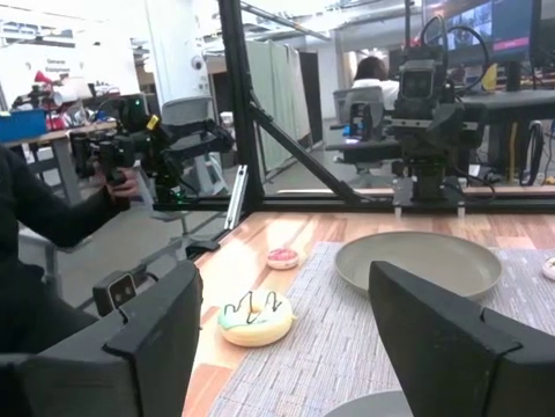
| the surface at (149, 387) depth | 0.065 meters |
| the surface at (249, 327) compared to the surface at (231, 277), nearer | the surface at (249, 327) |
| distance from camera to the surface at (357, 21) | 4.319 meters |
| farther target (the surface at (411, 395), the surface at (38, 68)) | the surface at (38, 68) |
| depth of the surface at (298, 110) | 4.483 meters |
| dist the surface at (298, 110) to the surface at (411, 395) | 4.562 meters |
